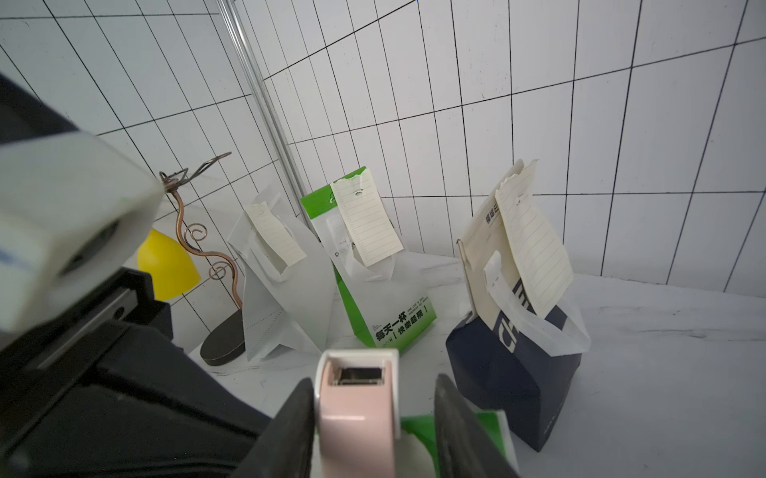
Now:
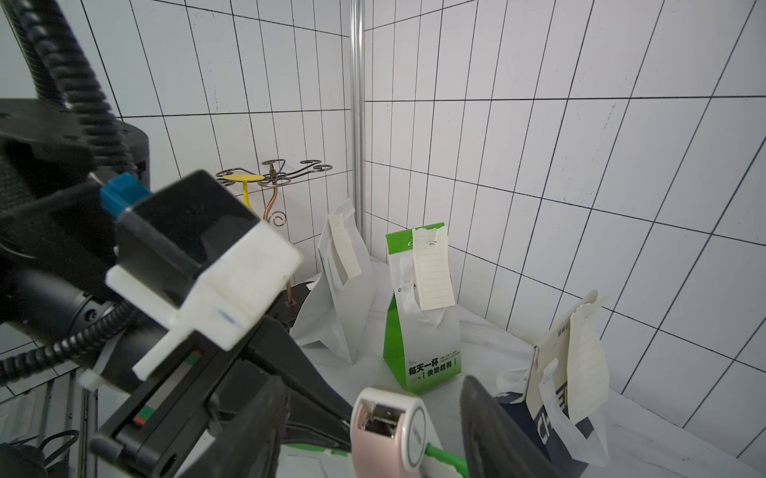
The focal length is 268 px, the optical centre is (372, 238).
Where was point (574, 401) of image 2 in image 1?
[535, 293]
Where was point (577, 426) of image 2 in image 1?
[547, 319]
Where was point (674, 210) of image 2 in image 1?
[589, 57]
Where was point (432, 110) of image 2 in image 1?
[328, 59]
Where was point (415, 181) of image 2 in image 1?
[341, 144]
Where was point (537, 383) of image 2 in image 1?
[484, 287]
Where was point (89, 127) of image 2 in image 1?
moved
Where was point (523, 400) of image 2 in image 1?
[475, 313]
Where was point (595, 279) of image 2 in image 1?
[539, 169]
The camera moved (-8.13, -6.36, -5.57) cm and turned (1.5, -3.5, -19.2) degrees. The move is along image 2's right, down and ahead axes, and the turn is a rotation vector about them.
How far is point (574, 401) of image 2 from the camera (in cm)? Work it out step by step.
Match in image 1: (535, 293)
Lens distortion: small, but non-square pixels can throw off triangulation
Estimated depth ≈ 30.0 cm
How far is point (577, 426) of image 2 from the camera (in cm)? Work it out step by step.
Match in image 1: (547, 319)
Lens distortion: small, but non-square pixels can throw off triangulation
Estimated depth ≈ 30.7 cm
